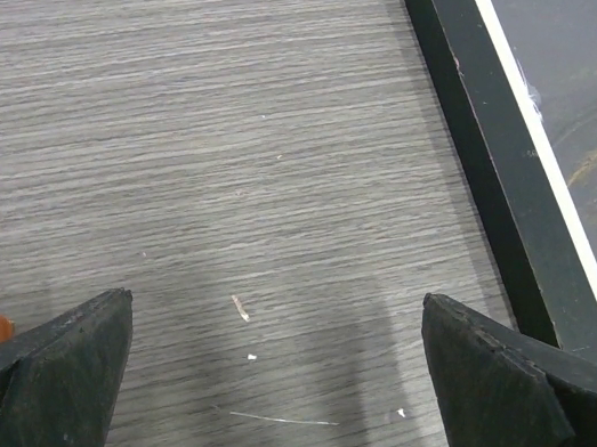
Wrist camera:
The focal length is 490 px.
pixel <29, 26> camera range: 20.8cm
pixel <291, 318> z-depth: 17.7cm
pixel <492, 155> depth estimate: 19.3cm
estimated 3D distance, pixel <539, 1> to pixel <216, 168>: 18.0cm
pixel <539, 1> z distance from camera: 24.6cm
